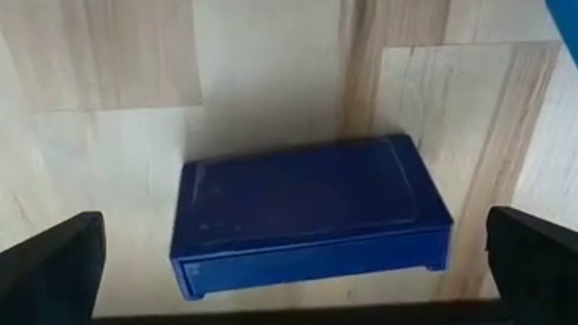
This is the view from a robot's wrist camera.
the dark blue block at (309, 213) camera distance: 122 mm
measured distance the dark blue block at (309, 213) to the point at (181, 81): 46 mm
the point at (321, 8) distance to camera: 122 mm
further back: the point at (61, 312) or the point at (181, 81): The point at (181, 81)
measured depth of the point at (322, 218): 121 mm
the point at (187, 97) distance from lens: 134 mm
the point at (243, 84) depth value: 132 mm
